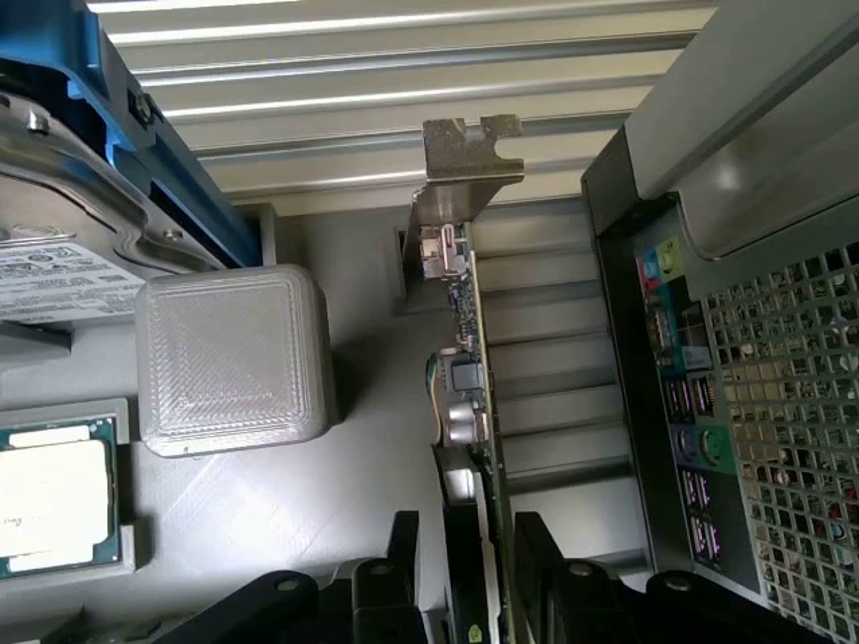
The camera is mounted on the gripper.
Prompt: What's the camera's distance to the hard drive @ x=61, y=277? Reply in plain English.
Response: The z-distance from the camera to the hard drive @ x=61, y=277 is 14.3 cm.

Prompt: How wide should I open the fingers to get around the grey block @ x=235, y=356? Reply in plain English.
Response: The grey block @ x=235, y=356 is roughly 2.9 cm across.

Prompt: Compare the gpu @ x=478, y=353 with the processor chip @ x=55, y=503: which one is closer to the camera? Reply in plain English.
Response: Of the gpu @ x=478, y=353 and the processor chip @ x=55, y=503, the one in front from the camera's view is the gpu.

